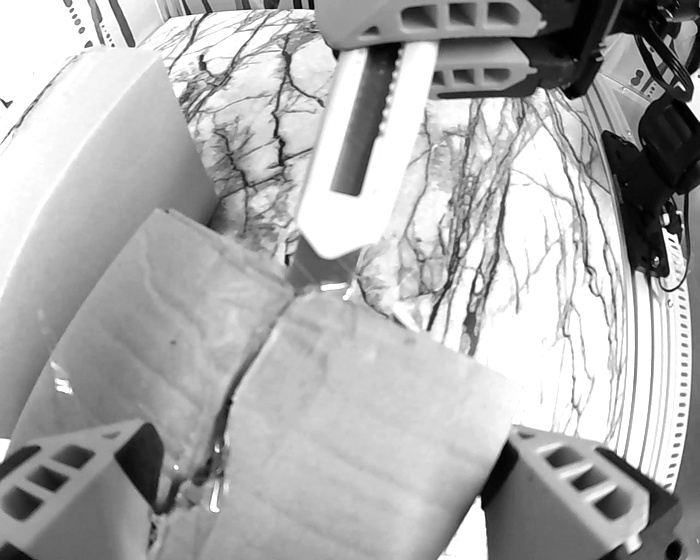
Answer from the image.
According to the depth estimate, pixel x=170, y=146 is 21 cm from the camera.
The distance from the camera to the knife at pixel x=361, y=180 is 10 cm.
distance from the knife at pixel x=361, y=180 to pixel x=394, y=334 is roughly 4 cm
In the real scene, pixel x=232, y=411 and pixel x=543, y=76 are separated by 14 cm, point to point.
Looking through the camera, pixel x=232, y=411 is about 9 cm away.
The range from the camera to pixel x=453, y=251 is 28 cm.
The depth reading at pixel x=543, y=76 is 9 cm.
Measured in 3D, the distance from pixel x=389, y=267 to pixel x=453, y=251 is 5 cm.
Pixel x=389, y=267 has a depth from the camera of 28 cm.
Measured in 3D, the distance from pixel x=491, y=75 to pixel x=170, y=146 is 19 cm.
